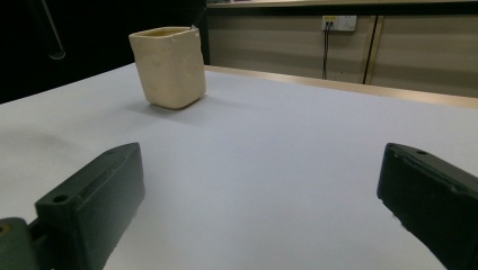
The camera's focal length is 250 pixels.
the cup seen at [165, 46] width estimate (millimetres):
97
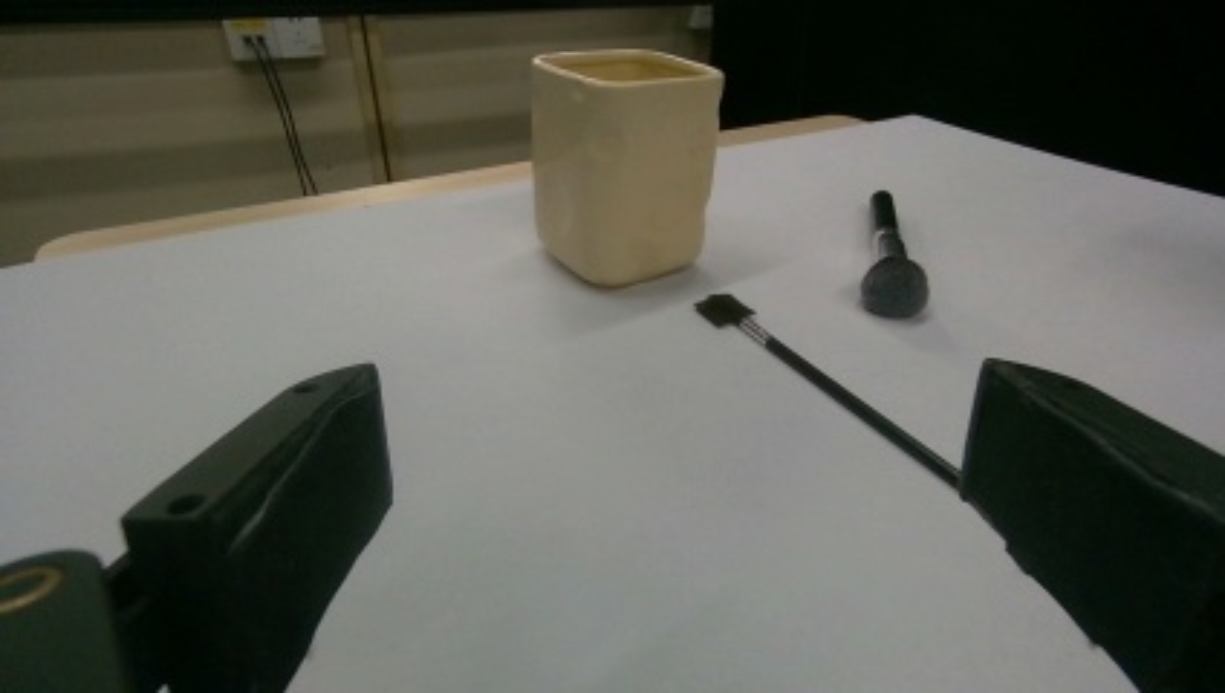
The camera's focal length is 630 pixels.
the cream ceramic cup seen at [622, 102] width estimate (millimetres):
95
